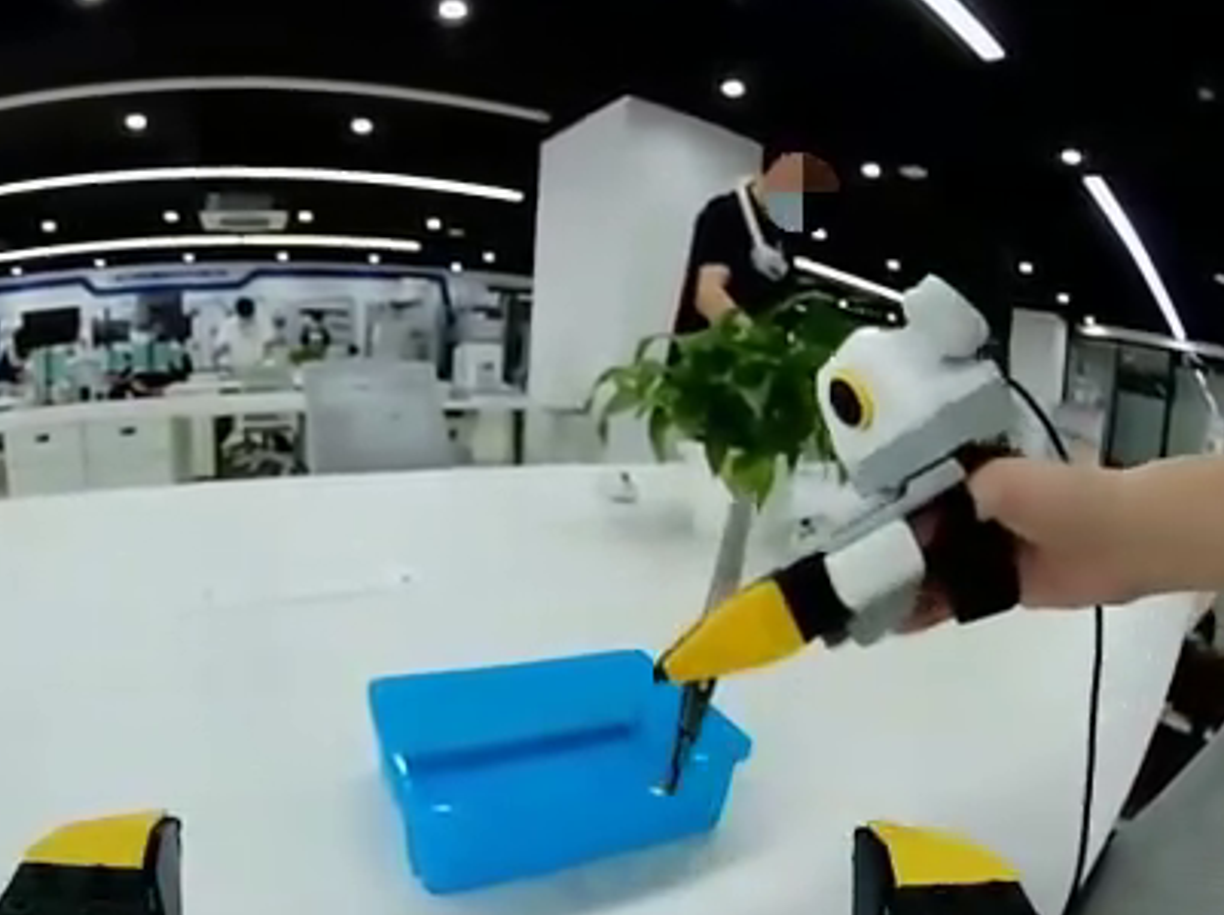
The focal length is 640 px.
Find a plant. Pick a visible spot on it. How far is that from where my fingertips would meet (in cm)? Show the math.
Where the fingertips would meet: at (542, 817), depth ≈ 11.6 cm
Plant: at (727, 385), depth ≈ 71.8 cm
Ahead = object depth − fingertip depth = 71.8 − 11.6 = 60.2 cm
Right of the fingertips ≈ 23.4 cm
Down from the fingertips ≈ -21.2 cm
Distance = √(ahead² + right² + down²) = √(60.2² + 23.4² + (-21.2)²) = 68.0 cm
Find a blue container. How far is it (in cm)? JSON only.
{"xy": [526, 767], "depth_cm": 34.1}
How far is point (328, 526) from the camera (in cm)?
81.2
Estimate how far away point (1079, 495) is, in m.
0.17
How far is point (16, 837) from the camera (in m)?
0.22
